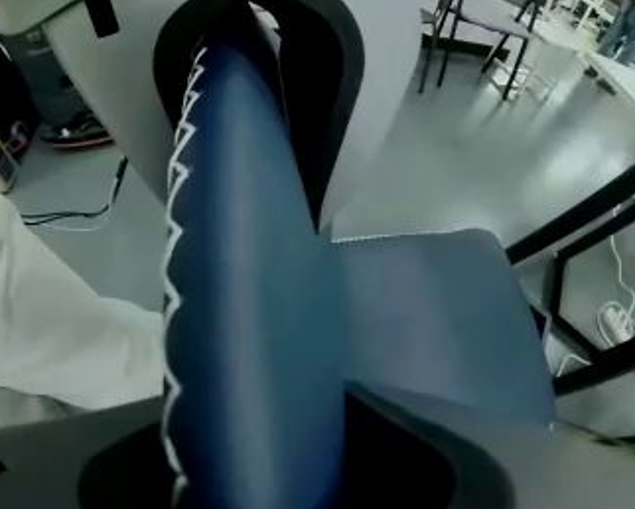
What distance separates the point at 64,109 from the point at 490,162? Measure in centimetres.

They're about 195.4 cm apart.

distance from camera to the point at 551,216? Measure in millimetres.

About 1263 mm from the camera.

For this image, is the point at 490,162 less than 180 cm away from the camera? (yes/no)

yes

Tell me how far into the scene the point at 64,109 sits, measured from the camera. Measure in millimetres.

The depth is 890 mm.

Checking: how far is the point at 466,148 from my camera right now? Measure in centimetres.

Roughly 137.3 cm.

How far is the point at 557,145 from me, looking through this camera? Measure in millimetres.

1512 mm, roughly.

